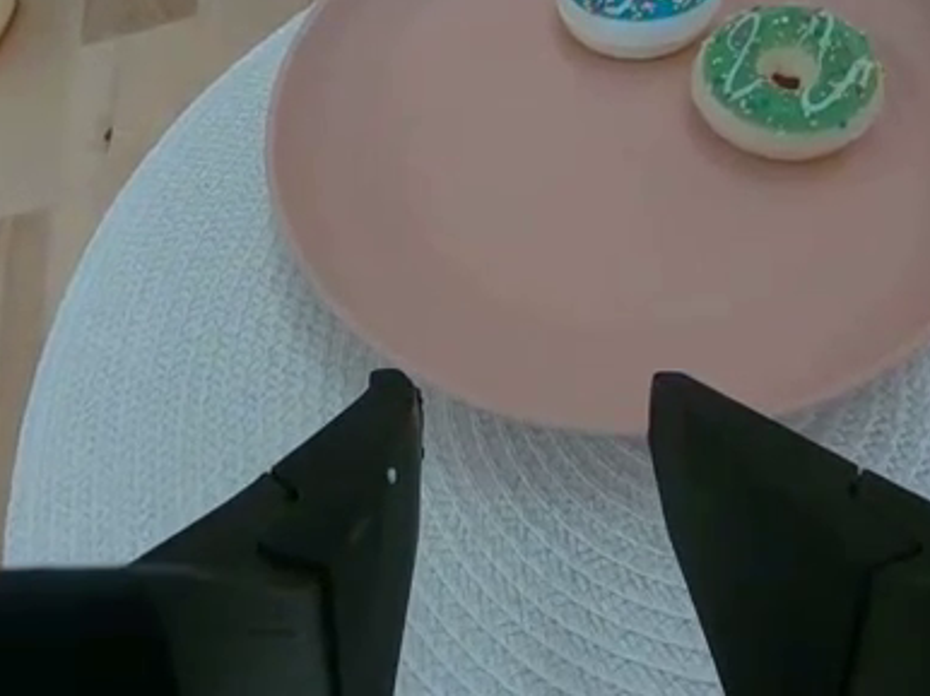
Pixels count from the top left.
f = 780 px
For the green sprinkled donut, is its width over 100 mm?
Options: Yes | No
No
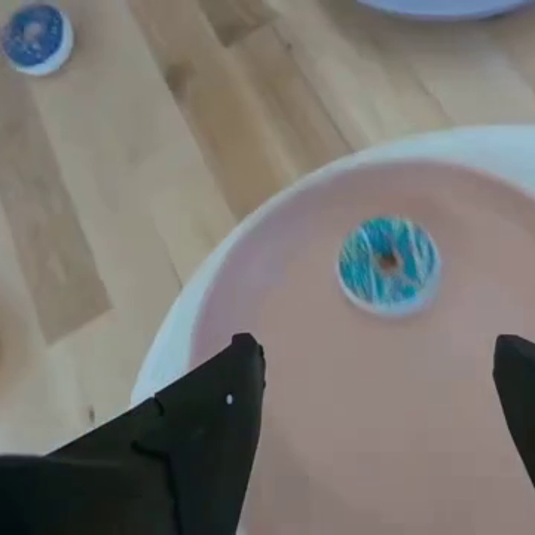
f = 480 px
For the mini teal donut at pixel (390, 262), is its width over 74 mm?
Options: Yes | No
No
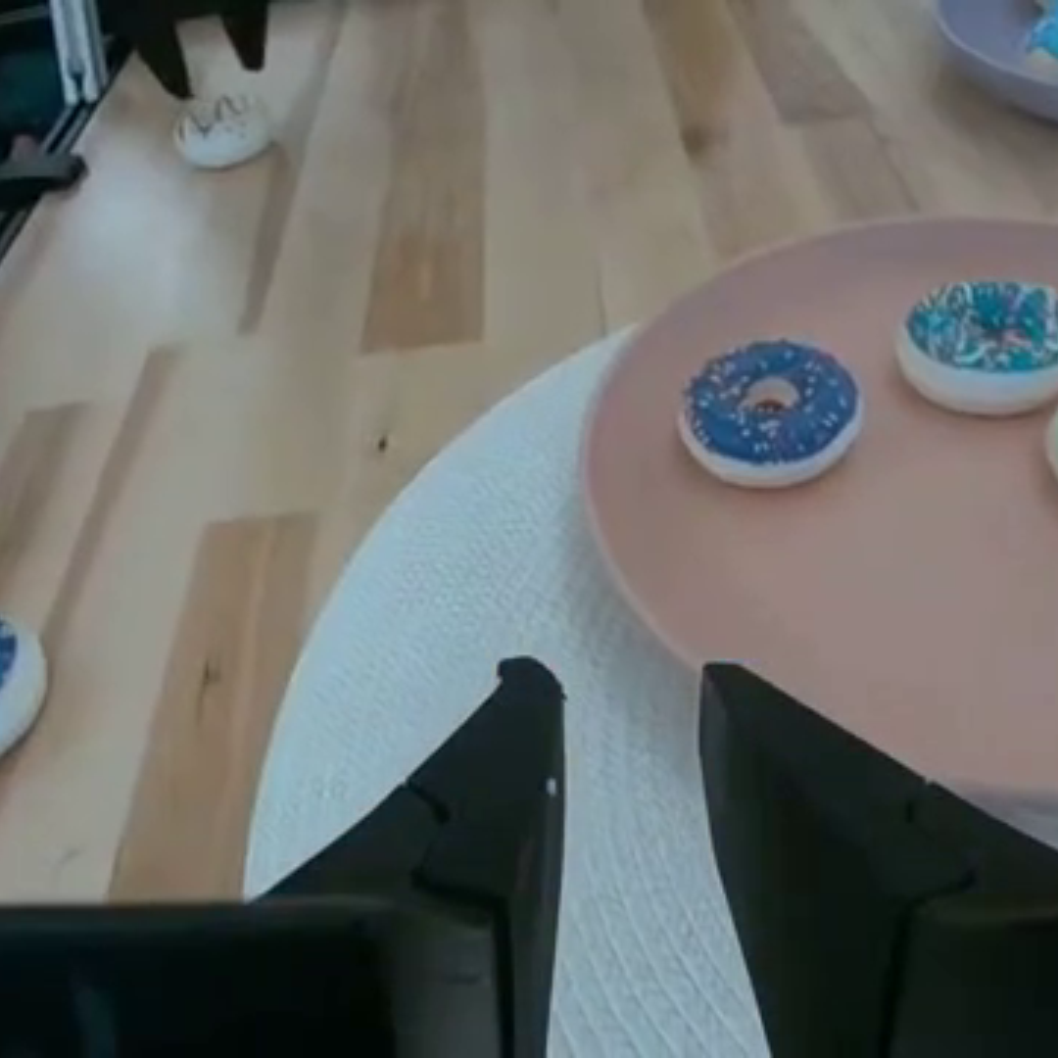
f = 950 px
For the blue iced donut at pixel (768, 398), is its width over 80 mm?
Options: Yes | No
No
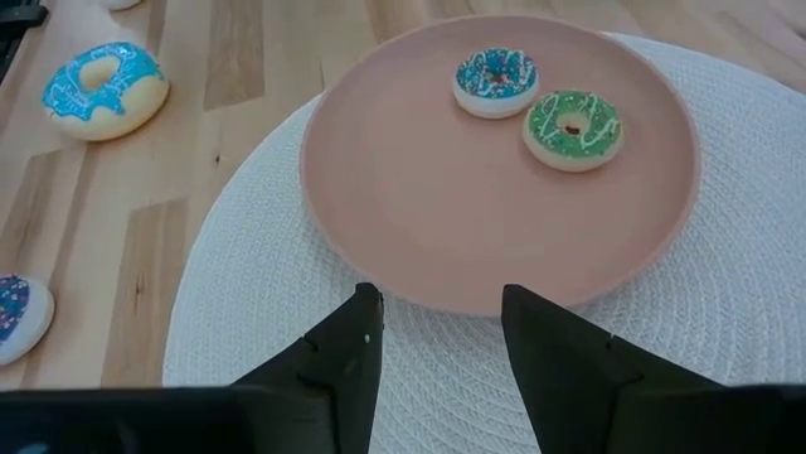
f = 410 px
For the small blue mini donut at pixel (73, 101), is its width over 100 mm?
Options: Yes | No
No
